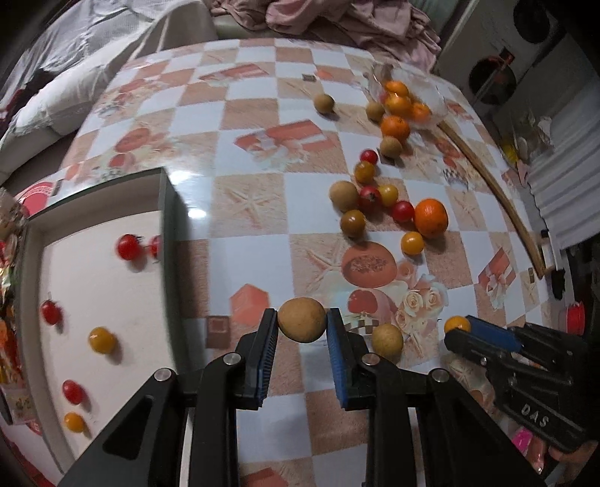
Q: If you guide a person facing the camera toward the orange at pixel x=430, y=220 by clock directions, with 12 straight ahead, is it closer to 9 o'clock or 3 o'clock?
[a] 9 o'clock
[b] 3 o'clock
A: [a] 9 o'clock
Q: If this photo is mirrored horizontally, which side of the orange at pixel x=430, y=220 will the tan round fruit at pixel x=300, y=317 be on, right or left?
[a] left
[b] right
A: [b] right
Q: Measuring in pixels up from the bottom edge of the photo, is the tan round fruit at pixel x=300, y=317 at a greater height than the orange at pixel x=430, y=220?
[a] no
[b] yes
A: [a] no
